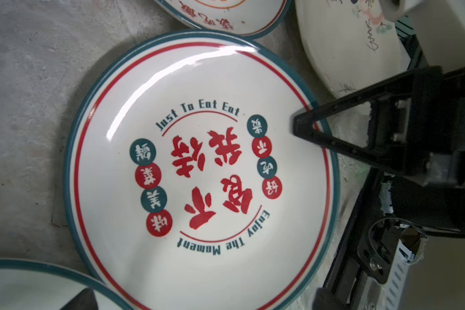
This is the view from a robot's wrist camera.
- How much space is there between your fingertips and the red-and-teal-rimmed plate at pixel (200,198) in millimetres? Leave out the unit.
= 83
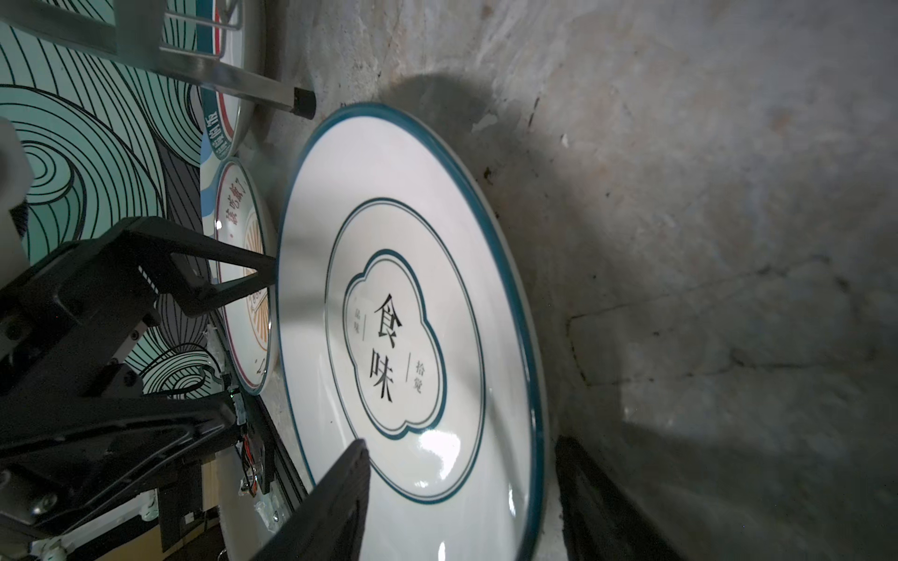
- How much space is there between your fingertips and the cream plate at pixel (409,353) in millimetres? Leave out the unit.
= 51
